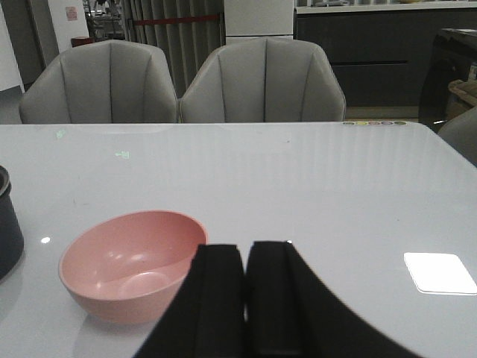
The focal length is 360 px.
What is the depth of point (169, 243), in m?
0.421
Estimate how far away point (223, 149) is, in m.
0.770
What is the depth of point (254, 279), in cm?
9.9
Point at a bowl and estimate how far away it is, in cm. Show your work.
Location: (131, 262)
Edges: (94, 315), (157, 210)
Size in pixels = √((157 - 94)² + (315 - 210)²) = 122 px
True size ≈ 13.2 cm
Depth = focal length × true size / size in pixels = 360 × 13.2 / 122 = 39.0 cm
